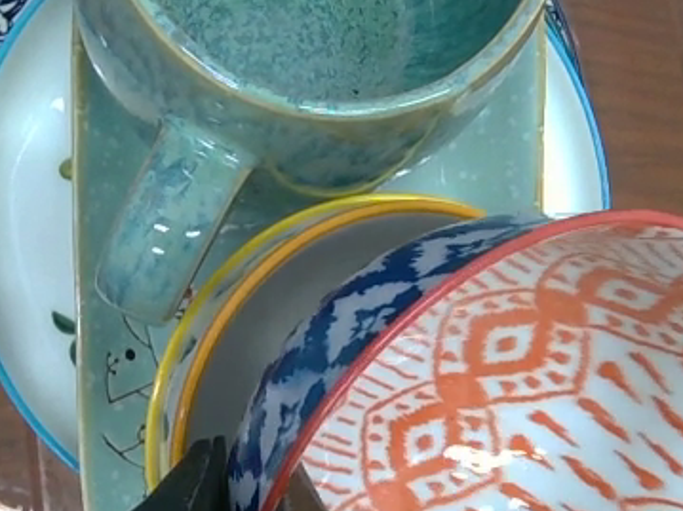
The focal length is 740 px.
Give me the range from the camera to the spot at column 507, row 371. Reply in plain English.
Answer:
The spot at column 507, row 371 sits about 0.168 m away.
How far into the scene is the spot at column 107, row 445, counting from the camera? Reply in plain English.
Answer:
I'd estimate 0.203 m.
What's the depth to the spot at column 499, row 432? Reply in plain English.
Answer:
Estimated at 0.171 m.
How far from the camera would you say the spot at column 659, row 489 is? Reply in plain English.
Answer:
Its depth is about 0.162 m.
The spot at column 432, row 143 and the spot at column 507, row 371: distance? Reply in plain English.
Answer:
Estimated: 0.053 m.
